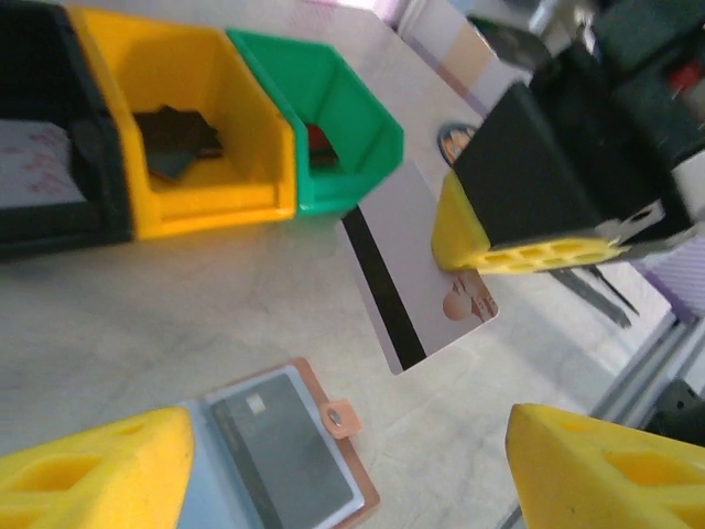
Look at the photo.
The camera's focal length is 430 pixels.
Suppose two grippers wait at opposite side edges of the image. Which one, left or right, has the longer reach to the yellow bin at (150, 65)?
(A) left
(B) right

B

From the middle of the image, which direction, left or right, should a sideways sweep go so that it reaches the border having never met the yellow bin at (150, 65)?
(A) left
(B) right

B

